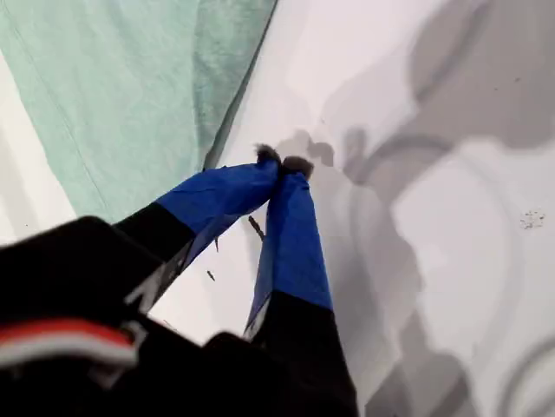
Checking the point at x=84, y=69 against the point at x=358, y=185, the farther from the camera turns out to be the point at x=84, y=69.
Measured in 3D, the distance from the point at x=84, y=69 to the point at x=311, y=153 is 163 millimeters.
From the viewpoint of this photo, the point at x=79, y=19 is 264 millimeters away.
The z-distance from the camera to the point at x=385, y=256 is 193 millimeters.
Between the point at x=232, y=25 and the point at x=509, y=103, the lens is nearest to the point at x=509, y=103.
